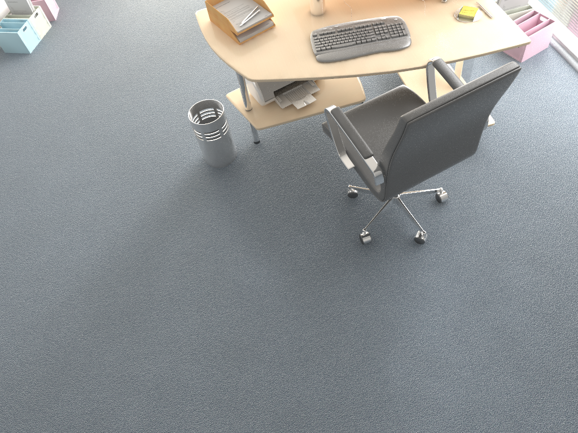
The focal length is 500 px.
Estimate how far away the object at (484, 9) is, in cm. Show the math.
Opposite edges: (476, 2), (493, 18)
Actual size ≈ 11.3 cm
Apparent size = sqrt((493 - 476)^2 + (18 - 2)^2) = 23 px
Distance = focal length * actual size / apparent size = 500 * 11.3 / 23 = 245.7 cm
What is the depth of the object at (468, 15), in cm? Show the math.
Opposite edges: (455, 12), (481, 16)
Actual size ≈ 13.2 cm
Apparent size = sqrt((481 - 455)^2 + (16 - 12)^2) = 26 px
Distance = focal length * actual size / apparent size = 500 * 13.2 / 26 = 253.8 cm
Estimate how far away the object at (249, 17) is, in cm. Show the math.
Opposite edges: (239, 24), (258, 8)
Actual size ≈ 12.8 cm
Apparent size = sqrt((258 - 239)^2 + (24 - 8)^2) = 25 px
Distance = focal length * actual size / apparent size = 500 * 12.8 / 25 = 256.0 cm
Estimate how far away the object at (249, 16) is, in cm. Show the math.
Opposite edges: (239, 25), (258, 7)
Actual size ≈ 13.3 cm
Apparent size = sqrt((258 - 239)^2 + (25 - 7)^2) = 26 px
Distance = focal length * actual size / apparent size = 500 * 13.3 / 26 = 255.8 cm
